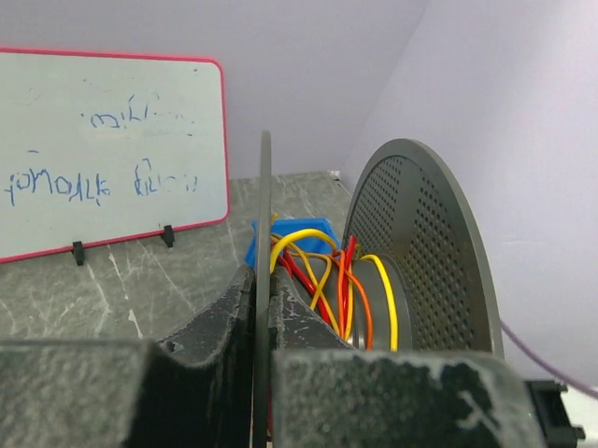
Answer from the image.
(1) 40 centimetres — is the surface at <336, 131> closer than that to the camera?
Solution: nope
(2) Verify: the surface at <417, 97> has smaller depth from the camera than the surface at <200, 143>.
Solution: nope
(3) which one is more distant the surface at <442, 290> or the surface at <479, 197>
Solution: the surface at <479, 197>
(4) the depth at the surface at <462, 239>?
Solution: 13.5 centimetres
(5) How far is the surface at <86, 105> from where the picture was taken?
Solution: 60.6 centimetres
